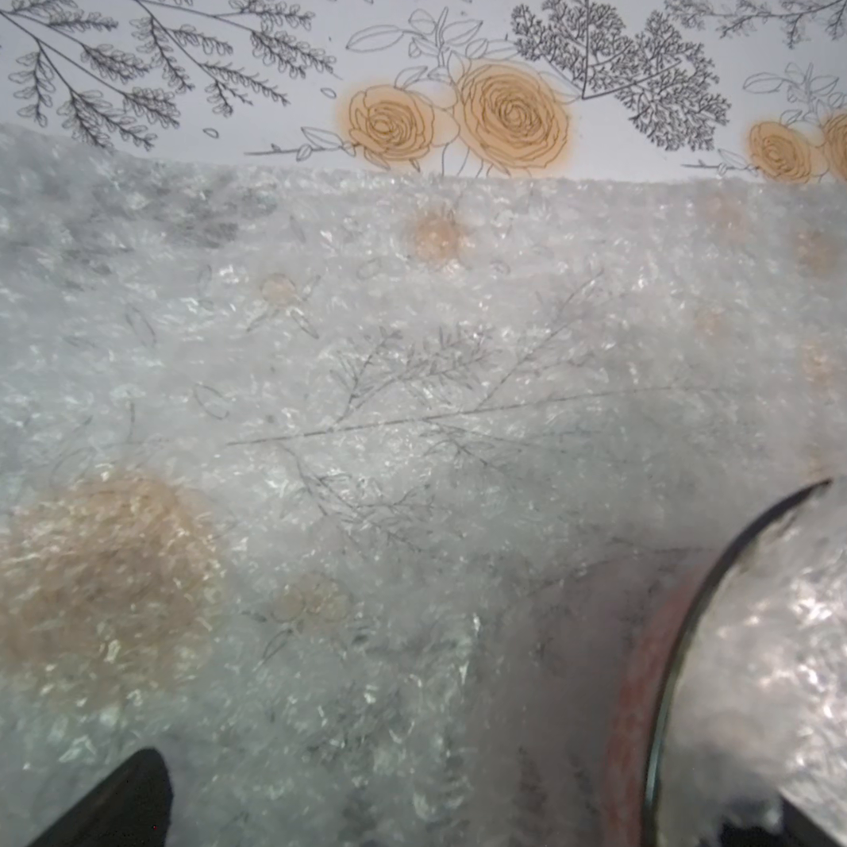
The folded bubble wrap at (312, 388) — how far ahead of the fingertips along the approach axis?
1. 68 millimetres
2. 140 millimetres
1.
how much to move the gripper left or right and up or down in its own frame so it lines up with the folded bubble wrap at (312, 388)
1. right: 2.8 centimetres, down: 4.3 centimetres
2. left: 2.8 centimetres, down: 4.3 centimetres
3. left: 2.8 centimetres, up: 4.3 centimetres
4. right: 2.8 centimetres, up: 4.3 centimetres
3.
